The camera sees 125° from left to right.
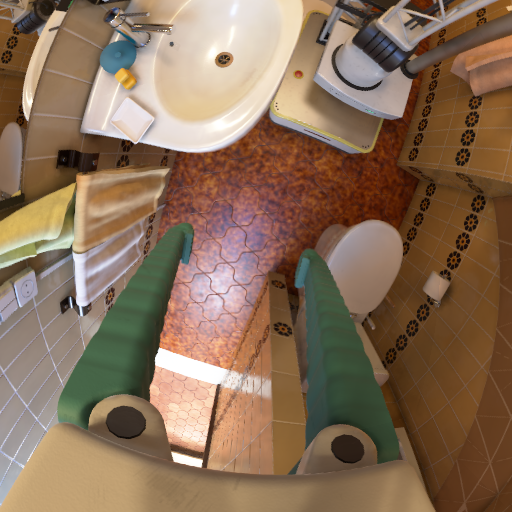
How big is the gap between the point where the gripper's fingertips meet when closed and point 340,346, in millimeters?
215

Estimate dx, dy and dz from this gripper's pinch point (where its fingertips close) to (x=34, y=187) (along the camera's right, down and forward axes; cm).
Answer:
(-50.1, -15.6, 5.2)

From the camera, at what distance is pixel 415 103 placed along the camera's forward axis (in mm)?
1015

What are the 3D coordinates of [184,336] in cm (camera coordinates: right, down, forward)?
(-56.7, 63.8, 172.8)

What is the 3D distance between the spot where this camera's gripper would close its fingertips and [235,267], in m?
1.186

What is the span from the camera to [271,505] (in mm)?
22

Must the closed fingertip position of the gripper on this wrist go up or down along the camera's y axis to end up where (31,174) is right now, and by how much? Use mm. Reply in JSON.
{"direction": "up", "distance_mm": 180}

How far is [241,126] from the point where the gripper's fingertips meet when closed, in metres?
0.339

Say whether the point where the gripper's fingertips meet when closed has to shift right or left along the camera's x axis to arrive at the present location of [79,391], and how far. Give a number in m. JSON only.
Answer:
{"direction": "left", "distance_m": 0.033}

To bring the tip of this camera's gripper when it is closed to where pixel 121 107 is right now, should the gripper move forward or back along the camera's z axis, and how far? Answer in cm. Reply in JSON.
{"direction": "forward", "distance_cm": 14.0}

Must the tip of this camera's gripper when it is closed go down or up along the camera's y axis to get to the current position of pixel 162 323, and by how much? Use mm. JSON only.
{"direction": "down", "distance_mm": 41}

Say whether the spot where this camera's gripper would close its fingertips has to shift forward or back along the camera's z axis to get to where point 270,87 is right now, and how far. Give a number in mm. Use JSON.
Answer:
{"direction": "forward", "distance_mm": 136}

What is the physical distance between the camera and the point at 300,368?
0.854m

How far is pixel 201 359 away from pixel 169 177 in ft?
4.766

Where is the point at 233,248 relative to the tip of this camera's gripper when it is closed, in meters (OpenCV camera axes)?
(-0.125, -0.043, 1.129)

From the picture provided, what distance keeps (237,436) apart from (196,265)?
1.036 metres

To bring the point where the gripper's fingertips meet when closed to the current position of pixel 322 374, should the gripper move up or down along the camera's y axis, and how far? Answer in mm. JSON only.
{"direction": "down", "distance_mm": 52}

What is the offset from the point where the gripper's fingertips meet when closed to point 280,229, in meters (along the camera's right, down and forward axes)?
(0.158, -0.154, 1.074)

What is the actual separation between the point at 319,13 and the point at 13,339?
169.3cm

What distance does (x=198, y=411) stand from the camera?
219.0 cm
